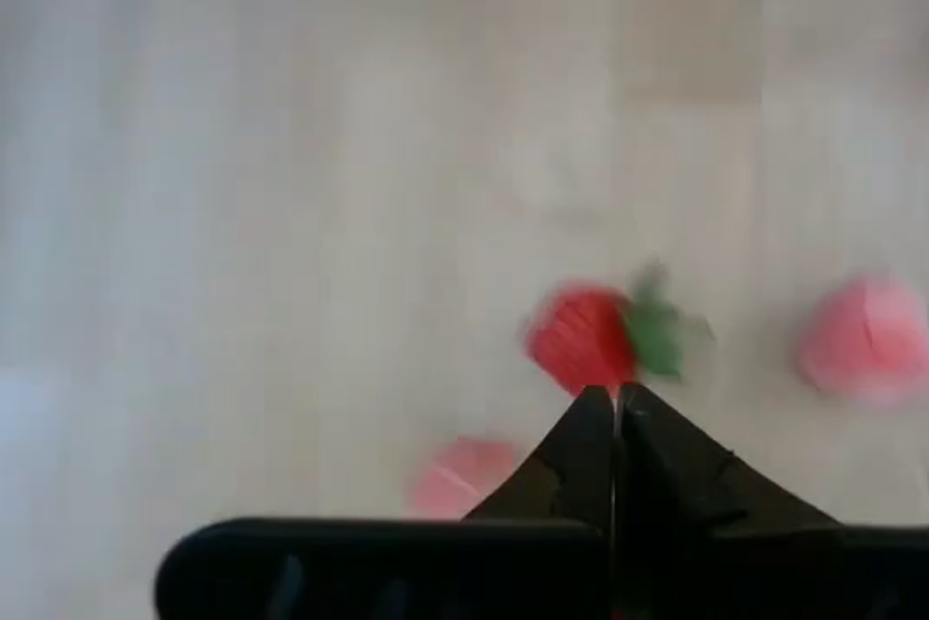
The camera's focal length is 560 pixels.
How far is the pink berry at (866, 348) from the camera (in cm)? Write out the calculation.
Physical size ≈ 3.0 cm
Opposite edges: (866, 278), (866, 399)
Size in the image = 399 - 278 = 121 px
Depth = focal length * physical size / size in the image = 560 * 3.0 / 121 = 13.9 cm
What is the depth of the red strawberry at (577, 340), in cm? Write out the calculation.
Physical size ≈ 2.8 cm
Opposite edges: (527, 340), (629, 340)
Size in the image = 629 - 527 = 102 px
Depth = focal length * physical size / size in the image = 560 * 2.8 / 102 = 15.4 cm
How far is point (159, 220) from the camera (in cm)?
19.7
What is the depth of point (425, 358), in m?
0.172
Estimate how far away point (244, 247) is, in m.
0.190
